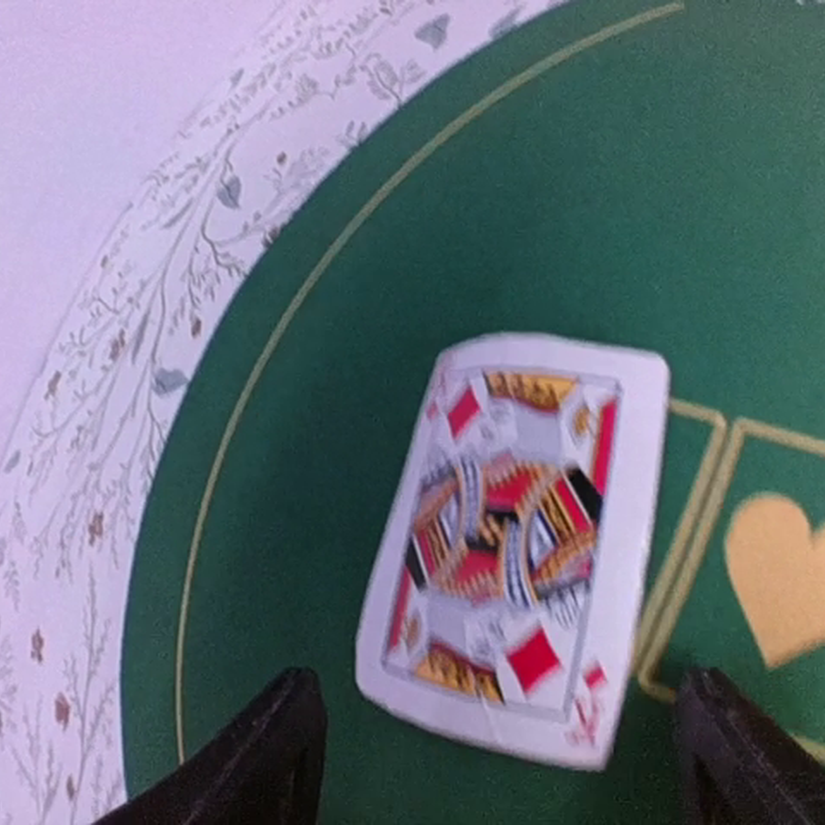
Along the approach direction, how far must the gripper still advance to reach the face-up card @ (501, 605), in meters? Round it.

0.02

